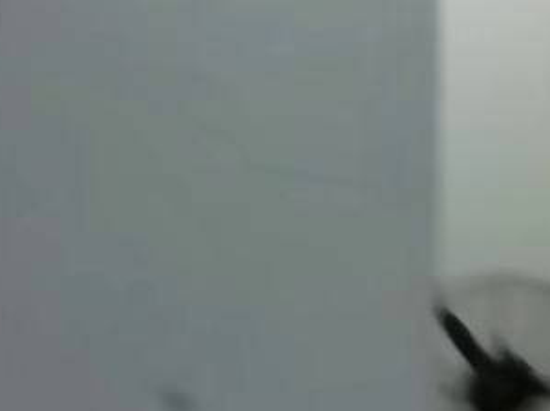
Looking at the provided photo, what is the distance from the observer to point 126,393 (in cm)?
91.4

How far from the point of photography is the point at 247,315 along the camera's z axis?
0.895 m

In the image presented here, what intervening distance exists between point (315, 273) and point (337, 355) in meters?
0.066

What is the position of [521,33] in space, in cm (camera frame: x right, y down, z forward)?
(43.8, -30.9, 205.5)

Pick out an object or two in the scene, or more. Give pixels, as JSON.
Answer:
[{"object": "standing fan", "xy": [507, 379]}]

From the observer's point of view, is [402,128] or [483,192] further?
[483,192]

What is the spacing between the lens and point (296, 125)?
0.903 m

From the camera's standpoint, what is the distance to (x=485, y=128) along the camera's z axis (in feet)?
6.734

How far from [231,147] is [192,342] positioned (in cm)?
16.4

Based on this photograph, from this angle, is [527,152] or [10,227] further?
[527,152]

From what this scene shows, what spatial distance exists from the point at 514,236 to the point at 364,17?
119.7 cm

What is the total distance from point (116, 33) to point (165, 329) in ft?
0.866

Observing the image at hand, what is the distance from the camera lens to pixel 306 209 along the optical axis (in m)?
0.892

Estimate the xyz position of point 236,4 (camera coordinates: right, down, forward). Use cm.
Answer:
(-3.2, -16.9, 93.3)

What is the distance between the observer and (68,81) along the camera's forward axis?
3.188 feet

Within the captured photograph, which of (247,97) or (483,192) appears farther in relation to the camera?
(483,192)

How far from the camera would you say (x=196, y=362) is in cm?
90.2

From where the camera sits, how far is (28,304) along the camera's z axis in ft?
3.107
